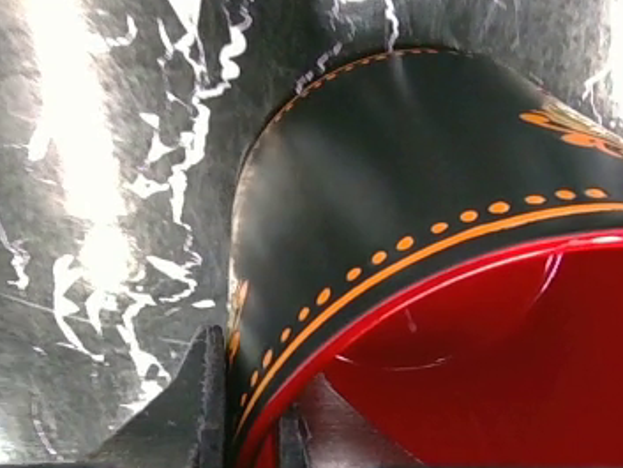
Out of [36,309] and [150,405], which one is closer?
[150,405]

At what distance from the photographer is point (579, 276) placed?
0.186 metres

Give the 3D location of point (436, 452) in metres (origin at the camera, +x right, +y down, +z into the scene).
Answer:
(0.033, 0.058, 0.183)

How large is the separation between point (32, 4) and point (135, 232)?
7.0 cm

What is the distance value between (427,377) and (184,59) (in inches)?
4.48

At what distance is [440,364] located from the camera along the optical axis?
8.12 inches

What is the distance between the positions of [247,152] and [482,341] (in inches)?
3.46

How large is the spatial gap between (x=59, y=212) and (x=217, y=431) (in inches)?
5.25

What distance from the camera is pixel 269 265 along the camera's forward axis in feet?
0.430

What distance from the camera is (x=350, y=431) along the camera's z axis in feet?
0.294

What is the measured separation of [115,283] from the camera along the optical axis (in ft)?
0.712

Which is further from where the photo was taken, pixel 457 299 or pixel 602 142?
pixel 457 299

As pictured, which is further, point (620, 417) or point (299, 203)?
point (620, 417)

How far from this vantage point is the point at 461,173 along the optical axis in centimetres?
11.7

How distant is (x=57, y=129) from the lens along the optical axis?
19.5 cm

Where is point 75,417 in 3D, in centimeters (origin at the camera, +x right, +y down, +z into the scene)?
(-8.4, 6.6, 23.9)

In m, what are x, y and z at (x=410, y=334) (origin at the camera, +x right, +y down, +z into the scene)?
(0.028, 0.029, 0.202)

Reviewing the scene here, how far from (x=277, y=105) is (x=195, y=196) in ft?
0.122

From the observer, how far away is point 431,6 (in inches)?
7.35

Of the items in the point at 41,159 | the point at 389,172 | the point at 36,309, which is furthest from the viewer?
the point at 36,309

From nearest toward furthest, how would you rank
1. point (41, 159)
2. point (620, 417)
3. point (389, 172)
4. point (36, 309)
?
point (389, 172) → point (620, 417) → point (41, 159) → point (36, 309)

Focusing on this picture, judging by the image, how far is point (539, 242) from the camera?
0.317 ft
